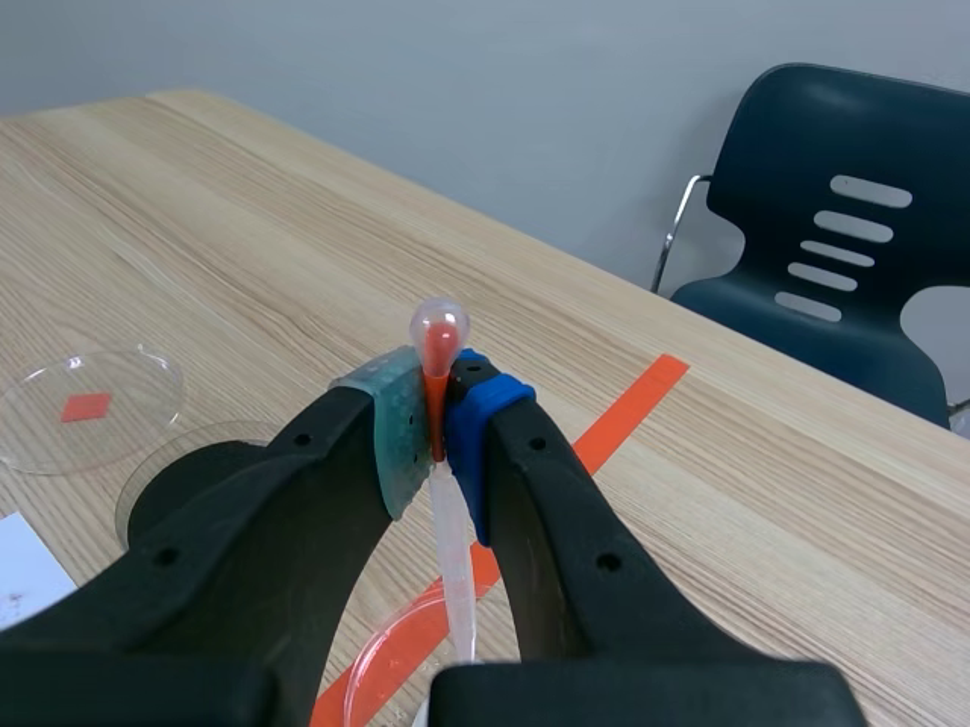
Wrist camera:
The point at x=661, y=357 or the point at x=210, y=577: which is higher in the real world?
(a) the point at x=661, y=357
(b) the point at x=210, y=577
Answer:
b
